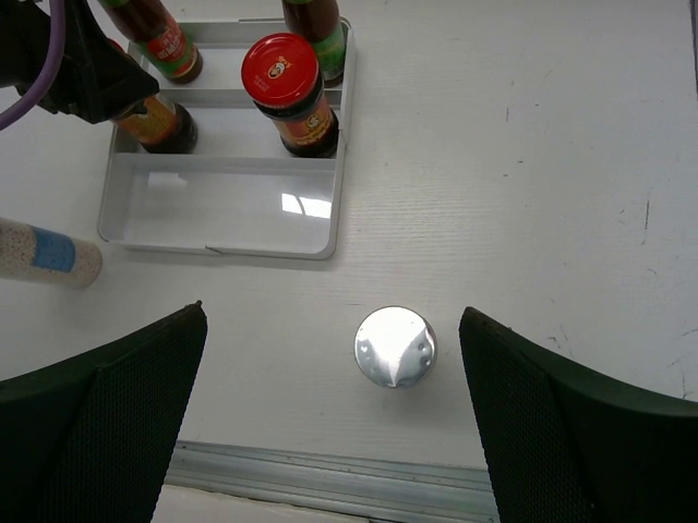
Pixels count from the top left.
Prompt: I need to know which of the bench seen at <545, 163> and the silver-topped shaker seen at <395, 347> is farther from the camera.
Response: The bench.

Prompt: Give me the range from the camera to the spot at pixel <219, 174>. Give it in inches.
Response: I'd say 19.7 inches.

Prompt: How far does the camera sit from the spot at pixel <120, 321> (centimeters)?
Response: About 49.7 centimeters from the camera.

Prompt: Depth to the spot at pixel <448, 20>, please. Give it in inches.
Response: It's roughly 19.3 inches from the lens.

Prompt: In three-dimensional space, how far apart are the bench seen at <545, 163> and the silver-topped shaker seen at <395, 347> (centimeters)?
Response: About 28.5 centimeters.

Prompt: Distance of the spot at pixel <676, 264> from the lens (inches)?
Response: About 16.2 inches from the camera.

